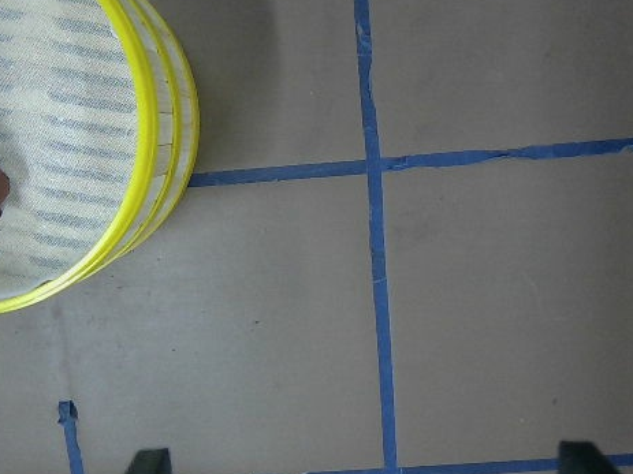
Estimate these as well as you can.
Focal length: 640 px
Q: What is the distance between the camera and the surface at (174, 332)? A rough figure will do.
A: about 48 cm
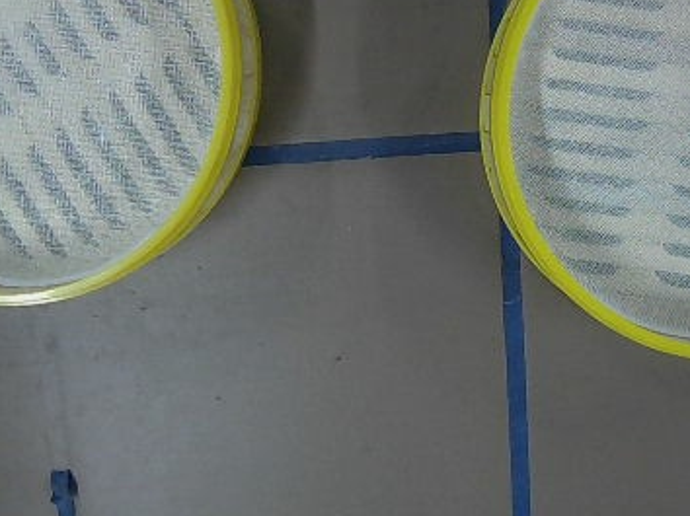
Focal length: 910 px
Q: What is the distance between the camera and the surface at (377, 37)? A rough figure will do.
A: about 45 cm
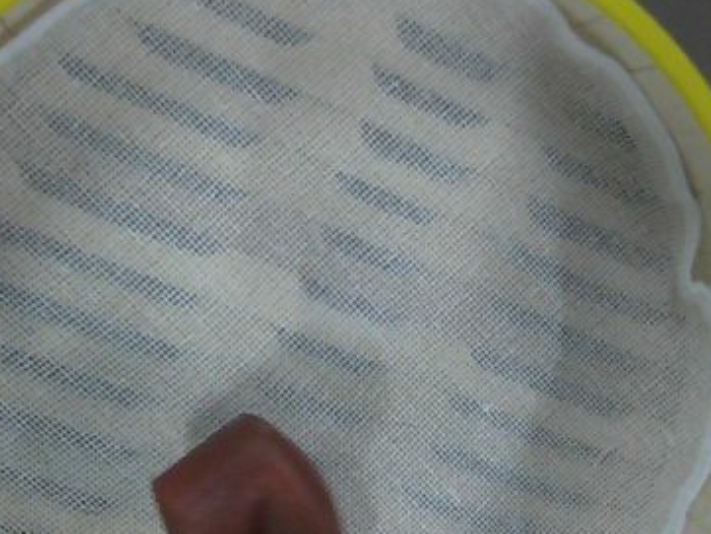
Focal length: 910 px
Q: What is the distance between the camera and the surface at (394, 196)? A rough figure will do.
A: about 23 cm
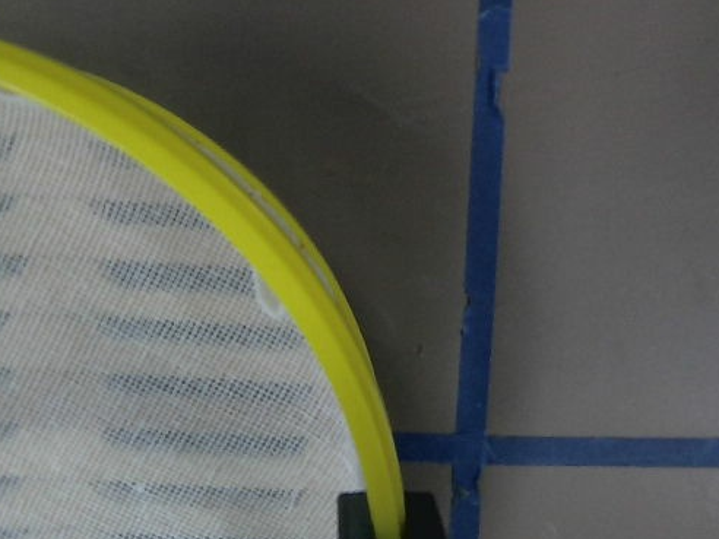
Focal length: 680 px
Q: What is the distance between the camera and the surface at (65, 494)? A rough figure will do.
A: about 19 cm
